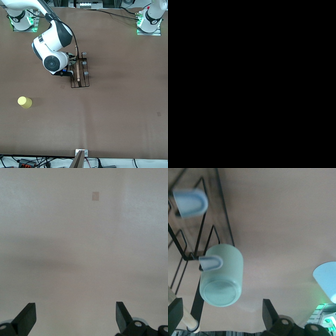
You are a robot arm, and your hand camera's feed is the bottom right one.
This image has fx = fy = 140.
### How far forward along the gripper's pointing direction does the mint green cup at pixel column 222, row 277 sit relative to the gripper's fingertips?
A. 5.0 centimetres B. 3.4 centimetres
B. 3.4 centimetres

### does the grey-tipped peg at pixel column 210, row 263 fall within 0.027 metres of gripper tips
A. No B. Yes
A. No

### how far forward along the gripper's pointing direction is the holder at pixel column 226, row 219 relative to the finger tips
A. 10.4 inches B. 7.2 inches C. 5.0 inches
C. 5.0 inches

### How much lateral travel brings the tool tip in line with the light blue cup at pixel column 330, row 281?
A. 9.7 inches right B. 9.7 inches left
A. 9.7 inches right

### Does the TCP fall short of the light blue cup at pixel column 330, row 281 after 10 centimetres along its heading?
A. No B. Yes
B. Yes

